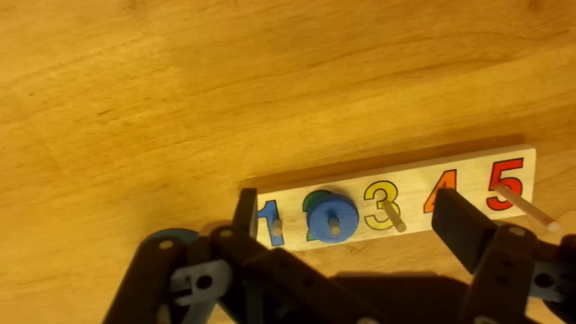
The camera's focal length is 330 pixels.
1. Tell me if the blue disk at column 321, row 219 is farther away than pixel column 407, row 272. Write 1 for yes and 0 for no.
0
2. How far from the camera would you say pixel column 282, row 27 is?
8 inches.
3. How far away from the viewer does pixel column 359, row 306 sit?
3 inches.
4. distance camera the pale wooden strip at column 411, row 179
9 inches.
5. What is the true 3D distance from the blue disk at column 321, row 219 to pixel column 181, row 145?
4 inches.
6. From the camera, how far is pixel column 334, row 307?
3 inches.
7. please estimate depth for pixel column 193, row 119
9 inches.
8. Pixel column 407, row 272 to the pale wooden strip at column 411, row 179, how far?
4 inches.
